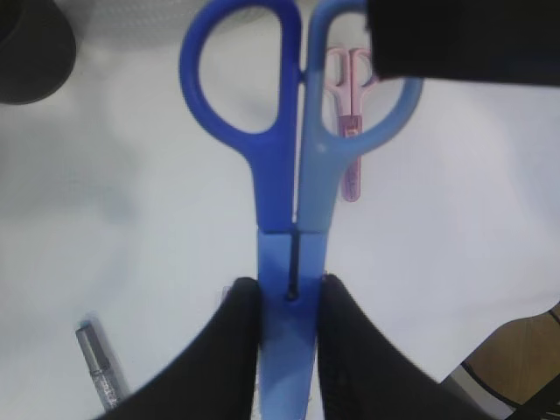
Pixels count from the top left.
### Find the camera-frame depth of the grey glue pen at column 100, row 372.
30.2 centimeters

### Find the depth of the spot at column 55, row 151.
30.4 centimeters

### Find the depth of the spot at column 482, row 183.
37.9 centimeters

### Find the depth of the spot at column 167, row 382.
7.1 centimeters

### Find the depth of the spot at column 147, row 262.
31.8 centimeters

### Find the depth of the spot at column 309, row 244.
10.6 centimeters

